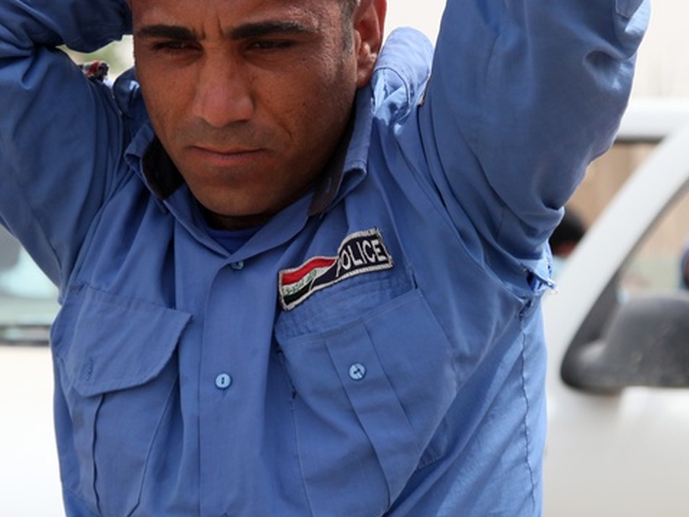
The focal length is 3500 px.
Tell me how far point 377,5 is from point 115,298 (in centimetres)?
48

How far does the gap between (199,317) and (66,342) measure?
0.81 ft

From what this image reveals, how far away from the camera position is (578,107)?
124 inches

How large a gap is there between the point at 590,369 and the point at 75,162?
3.73 metres

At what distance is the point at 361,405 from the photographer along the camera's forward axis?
3.33 m

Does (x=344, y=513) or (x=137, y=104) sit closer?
(x=344, y=513)

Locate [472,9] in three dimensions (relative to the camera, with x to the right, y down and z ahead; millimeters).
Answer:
(118, -230, 3230)

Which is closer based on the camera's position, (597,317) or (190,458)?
(190,458)

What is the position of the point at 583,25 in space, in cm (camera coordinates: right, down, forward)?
(21, -21, 308)

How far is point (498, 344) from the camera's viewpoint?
3.51 m

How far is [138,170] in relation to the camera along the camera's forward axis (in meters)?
3.73

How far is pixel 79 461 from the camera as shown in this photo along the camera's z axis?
3.56 meters

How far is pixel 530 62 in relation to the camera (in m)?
3.11

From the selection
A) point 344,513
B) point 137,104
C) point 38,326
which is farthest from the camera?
point 38,326

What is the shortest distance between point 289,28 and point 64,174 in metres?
0.44

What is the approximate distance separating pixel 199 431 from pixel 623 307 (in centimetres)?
400

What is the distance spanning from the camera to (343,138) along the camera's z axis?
3.61 metres

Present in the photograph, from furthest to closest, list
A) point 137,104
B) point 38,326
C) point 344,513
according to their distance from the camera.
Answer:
point 38,326
point 137,104
point 344,513

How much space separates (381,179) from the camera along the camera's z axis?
138 inches

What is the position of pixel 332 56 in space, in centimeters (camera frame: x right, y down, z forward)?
(-1, -20, 353)

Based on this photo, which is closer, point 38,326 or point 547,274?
point 547,274

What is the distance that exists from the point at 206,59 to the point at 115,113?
1.54ft

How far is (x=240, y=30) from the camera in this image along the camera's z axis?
3.43m
